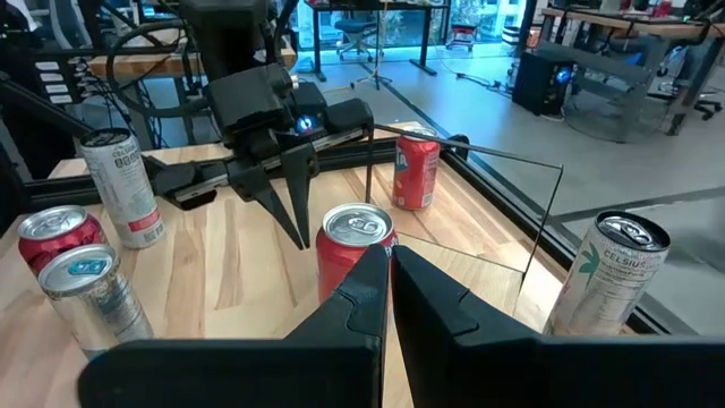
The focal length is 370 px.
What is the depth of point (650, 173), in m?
2.492
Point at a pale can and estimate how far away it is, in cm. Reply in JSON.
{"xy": [109, 145], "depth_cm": 42.4}
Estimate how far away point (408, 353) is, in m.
0.085
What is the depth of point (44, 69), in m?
1.458
